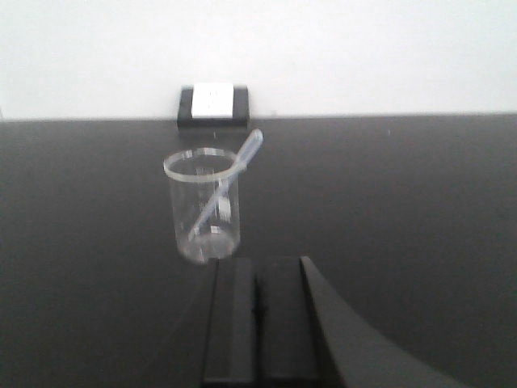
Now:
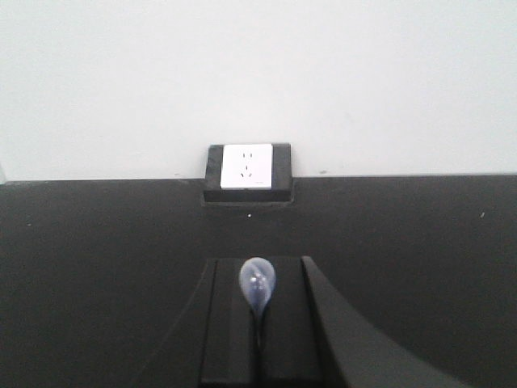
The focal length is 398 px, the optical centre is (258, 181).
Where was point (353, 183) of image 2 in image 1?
[296, 119]
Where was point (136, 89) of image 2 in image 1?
[123, 38]
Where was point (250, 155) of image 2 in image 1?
[216, 93]
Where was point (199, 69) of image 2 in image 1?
[175, 22]
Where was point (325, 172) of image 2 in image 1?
[276, 111]
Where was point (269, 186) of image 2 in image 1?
[230, 115]
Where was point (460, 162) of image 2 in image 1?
[377, 103]
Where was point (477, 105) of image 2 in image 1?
[387, 56]
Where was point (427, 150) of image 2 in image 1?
[352, 93]
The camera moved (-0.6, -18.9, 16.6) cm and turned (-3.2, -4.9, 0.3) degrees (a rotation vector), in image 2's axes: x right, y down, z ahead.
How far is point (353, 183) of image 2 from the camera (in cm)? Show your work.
Same point in image 1: (296, 119)
Lens distortion: small
Without the rotation = (296, 119) rotated by (3.2, 4.9, -0.3) degrees = (331, 95)
Shift in y = 95 - 183 = -88 px
Pixels from centre = 95 - 181 = -86 px
Depth = (focal length × move down - pixels from centre × move ahead) / shift = (398 × (-18.9) - (-86) × 16.6) / (-88) = (-7522.2 - (-1427.6)) / (-88) = -6094.6 / (-88) = 69.3 cm
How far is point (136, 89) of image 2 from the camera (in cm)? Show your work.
Same point in image 1: (123, 38)
Lens distortion: small
Without the rotation = (123, 38) rotated by (3.2, 4.9, -0.3) degrees = (157, 17)
Shift in y = 17 - 89 = -72 px
Pixels from centre = 17 - 181 = -164 px
Depth = (focal length × move down - pixels from centre × move ahead) / shift = (398 × (-18.9) - (-164) × 16.6) / (-72) = (-7522.2 - (-2722.4)) / (-72) = -4799.8 / (-72) = 66.7 cm
